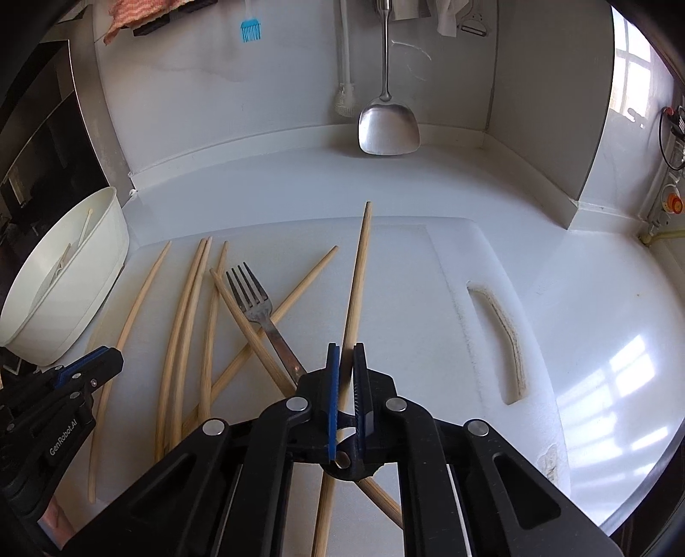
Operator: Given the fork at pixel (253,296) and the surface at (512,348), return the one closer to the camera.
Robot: the surface at (512,348)
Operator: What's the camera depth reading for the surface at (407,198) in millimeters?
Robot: 288 millimetres
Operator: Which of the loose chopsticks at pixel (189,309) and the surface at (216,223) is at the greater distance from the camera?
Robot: the surface at (216,223)
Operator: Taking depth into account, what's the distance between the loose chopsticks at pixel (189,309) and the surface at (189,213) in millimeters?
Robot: 186 millimetres
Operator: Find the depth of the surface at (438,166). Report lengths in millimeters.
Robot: 352 millimetres
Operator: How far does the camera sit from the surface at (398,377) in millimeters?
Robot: 148 millimetres
